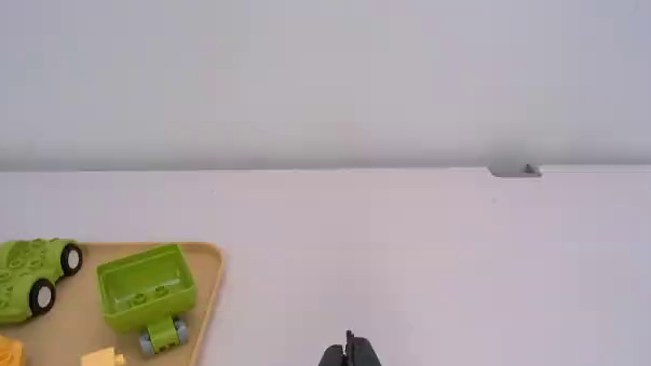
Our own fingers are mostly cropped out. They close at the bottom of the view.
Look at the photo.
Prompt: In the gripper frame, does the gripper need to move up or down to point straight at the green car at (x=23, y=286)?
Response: The gripper should go down.

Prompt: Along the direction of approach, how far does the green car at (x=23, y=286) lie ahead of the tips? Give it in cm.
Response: It's 20.0 centimeters.

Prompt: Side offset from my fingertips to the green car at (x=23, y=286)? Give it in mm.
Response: Roughly 256 millimeters to the left.

